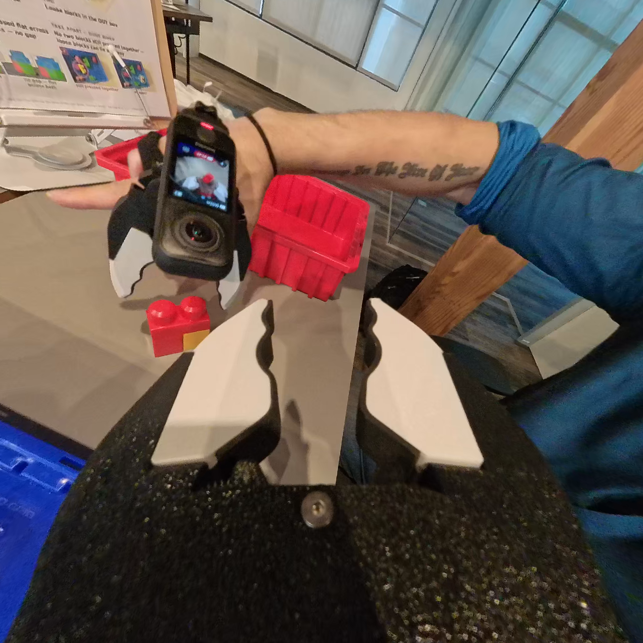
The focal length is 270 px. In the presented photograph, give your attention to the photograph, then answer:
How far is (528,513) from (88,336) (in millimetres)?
423

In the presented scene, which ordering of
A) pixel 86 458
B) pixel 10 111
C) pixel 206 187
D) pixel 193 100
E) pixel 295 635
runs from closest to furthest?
pixel 295 635 → pixel 206 187 → pixel 86 458 → pixel 10 111 → pixel 193 100

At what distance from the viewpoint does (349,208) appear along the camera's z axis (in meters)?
0.615

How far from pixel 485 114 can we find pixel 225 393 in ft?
18.293

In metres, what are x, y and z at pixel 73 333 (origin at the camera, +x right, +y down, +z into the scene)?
(-0.296, 0.014, 0.322)

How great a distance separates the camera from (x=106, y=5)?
382 millimetres

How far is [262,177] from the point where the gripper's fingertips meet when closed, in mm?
190

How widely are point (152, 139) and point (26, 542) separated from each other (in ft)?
1.088

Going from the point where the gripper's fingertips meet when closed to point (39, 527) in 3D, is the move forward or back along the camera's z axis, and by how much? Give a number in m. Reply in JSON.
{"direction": "forward", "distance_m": 0.073}

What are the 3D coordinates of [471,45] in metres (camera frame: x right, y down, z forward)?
(1.970, -3.625, 3.546)

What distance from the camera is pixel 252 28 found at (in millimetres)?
4021

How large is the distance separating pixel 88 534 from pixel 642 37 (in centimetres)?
113.8

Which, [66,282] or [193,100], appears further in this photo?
[193,100]

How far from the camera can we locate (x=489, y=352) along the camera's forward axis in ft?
6.528

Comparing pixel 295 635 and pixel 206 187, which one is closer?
pixel 295 635

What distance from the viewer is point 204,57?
14.385ft

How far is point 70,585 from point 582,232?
431 mm

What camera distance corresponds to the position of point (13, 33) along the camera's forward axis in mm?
331

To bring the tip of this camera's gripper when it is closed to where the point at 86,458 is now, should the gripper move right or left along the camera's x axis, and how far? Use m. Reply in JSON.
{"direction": "left", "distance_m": 0.222}

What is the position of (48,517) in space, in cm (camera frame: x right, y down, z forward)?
(-22.4, 16.1, 22.1)

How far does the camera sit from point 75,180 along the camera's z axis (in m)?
0.479

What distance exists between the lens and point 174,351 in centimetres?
34.4

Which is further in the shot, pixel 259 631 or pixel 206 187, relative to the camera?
pixel 206 187

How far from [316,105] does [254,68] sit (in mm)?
1111

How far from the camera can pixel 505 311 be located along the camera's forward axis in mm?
2477

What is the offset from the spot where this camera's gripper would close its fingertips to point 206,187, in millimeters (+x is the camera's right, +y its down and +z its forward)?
(-70, -73, 22)

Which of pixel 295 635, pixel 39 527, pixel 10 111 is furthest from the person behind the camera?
pixel 10 111
